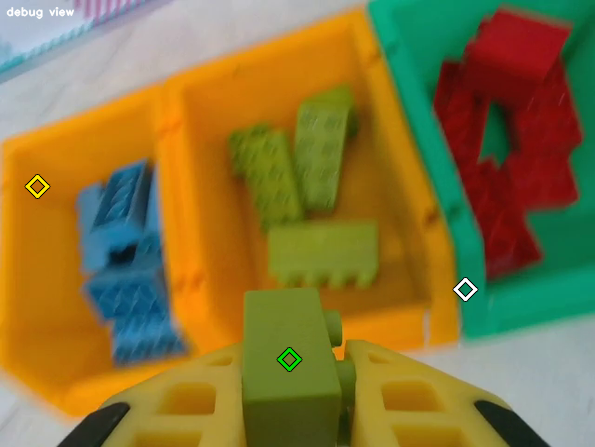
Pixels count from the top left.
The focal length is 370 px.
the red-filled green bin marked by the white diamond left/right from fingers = Right by 7.5 centimeters.
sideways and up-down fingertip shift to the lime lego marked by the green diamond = Left by 0.2 centimeters, up by 1.7 centimeters.
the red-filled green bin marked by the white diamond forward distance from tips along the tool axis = 6.6 centimeters.
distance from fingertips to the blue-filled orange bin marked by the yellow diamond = 23.4 centimeters.
